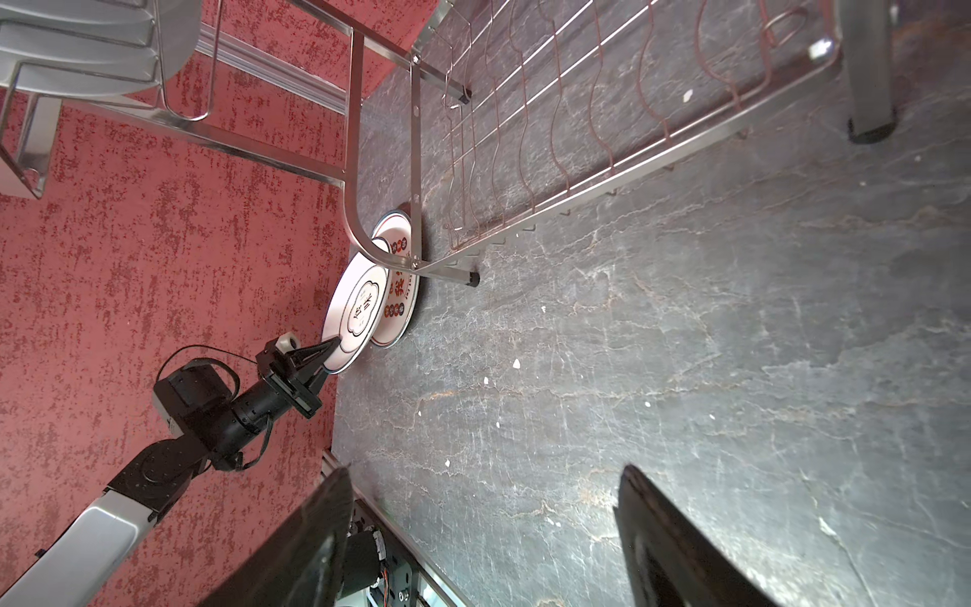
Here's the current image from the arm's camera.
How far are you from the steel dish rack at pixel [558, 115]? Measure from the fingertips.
Around 32.0 centimetres, I'd say.
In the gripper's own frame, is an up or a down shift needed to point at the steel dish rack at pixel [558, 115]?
Shift up.
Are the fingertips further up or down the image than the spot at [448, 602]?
The fingertips are further up in the image.
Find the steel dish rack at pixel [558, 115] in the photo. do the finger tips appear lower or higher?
In the photo, the finger tips appear lower than the steel dish rack at pixel [558, 115].
